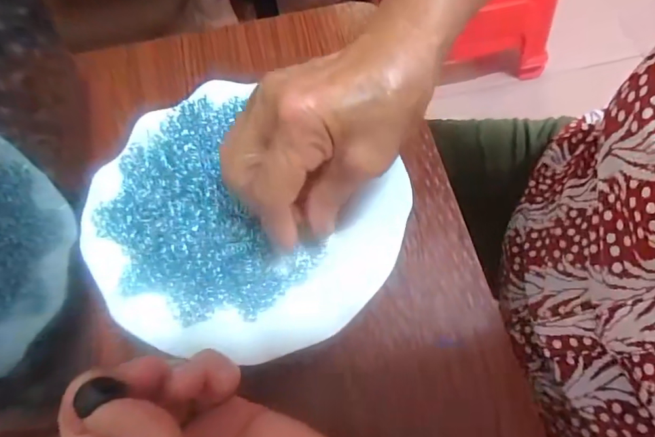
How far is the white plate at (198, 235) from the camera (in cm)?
27.4
